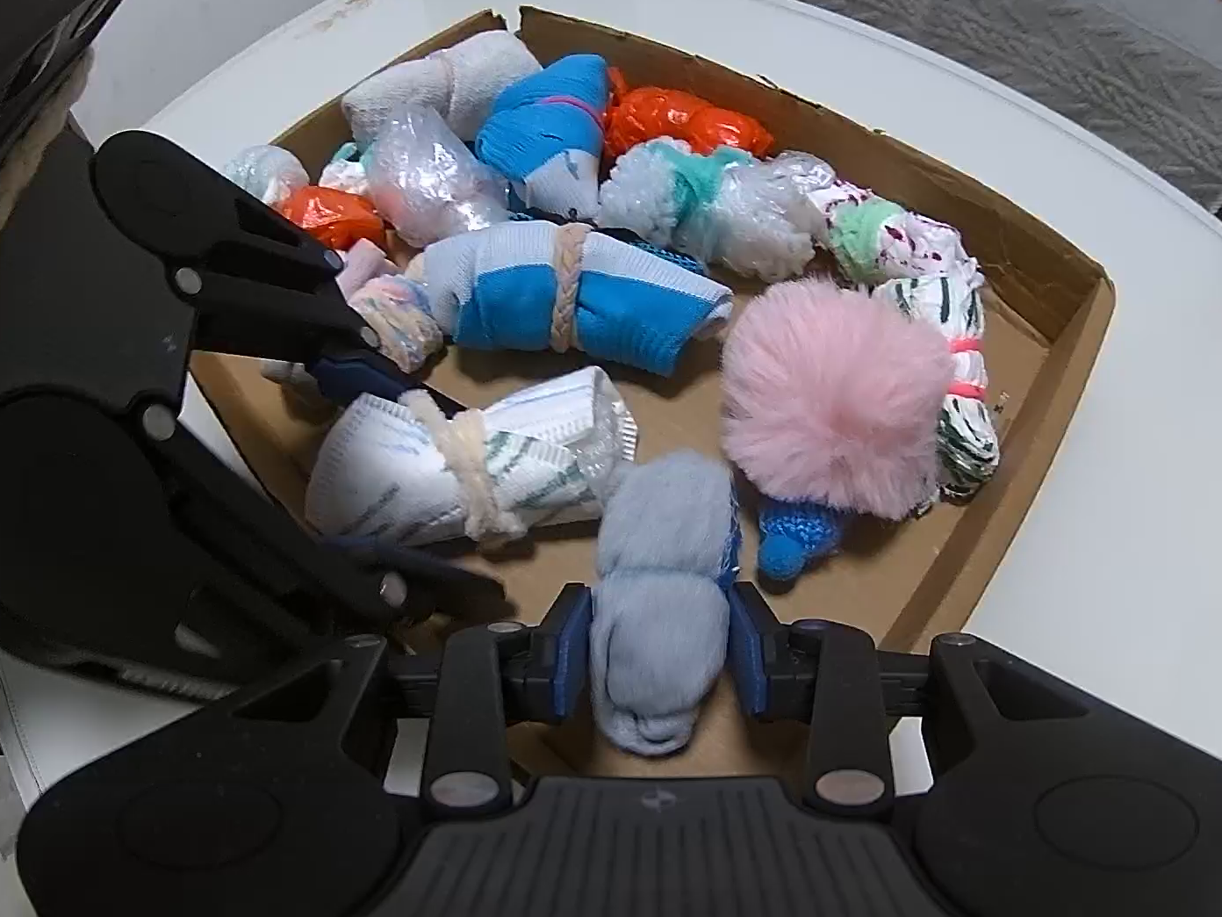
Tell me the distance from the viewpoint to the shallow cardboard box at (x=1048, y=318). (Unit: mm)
201
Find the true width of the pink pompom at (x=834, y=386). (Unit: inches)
2.2
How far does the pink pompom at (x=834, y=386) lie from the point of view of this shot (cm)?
15.0
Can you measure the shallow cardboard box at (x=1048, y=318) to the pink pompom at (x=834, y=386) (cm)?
11.3
